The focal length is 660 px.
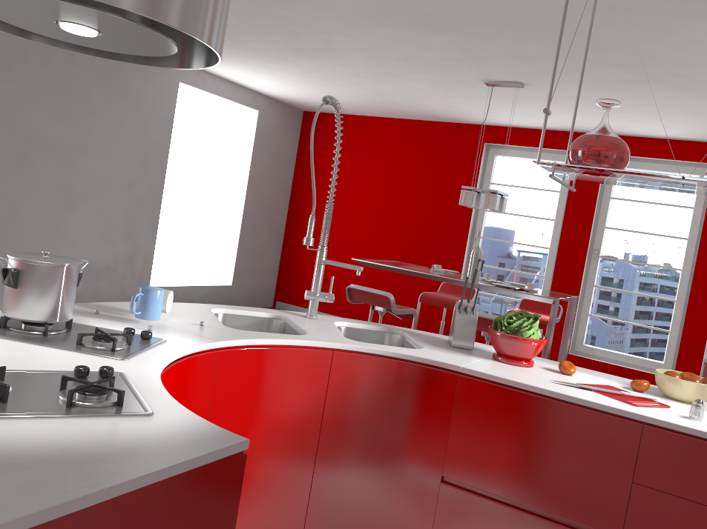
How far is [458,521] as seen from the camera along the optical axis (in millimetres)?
2291

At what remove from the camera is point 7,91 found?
512 cm

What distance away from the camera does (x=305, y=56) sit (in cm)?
550

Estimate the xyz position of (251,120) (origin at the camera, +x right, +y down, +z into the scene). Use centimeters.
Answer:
(-121, -171, 780)

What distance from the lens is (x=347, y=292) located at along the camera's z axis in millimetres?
4824

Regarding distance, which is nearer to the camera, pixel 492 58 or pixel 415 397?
pixel 415 397

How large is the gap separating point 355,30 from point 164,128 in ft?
9.23

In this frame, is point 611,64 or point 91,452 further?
point 611,64

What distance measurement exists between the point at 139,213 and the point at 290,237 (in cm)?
247

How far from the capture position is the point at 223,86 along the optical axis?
7.17 m

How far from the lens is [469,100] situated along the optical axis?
6.16m

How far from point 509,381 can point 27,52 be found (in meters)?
4.78

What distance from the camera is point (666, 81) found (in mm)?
4460

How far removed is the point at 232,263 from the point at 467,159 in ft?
9.91

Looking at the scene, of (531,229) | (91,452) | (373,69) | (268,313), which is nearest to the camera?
(91,452)

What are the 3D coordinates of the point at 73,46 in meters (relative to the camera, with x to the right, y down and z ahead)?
(-0.76, -0.59, 1.78)

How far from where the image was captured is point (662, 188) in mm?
2429

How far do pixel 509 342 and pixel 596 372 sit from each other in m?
0.45

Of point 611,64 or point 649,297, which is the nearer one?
point 611,64

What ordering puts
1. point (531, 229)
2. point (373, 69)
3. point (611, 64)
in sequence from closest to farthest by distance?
1. point (611, 64)
2. point (373, 69)
3. point (531, 229)

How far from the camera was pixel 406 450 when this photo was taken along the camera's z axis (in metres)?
2.37

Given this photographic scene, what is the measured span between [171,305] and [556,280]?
5.40m

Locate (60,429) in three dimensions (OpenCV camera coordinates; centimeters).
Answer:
(-51, 29, 116)
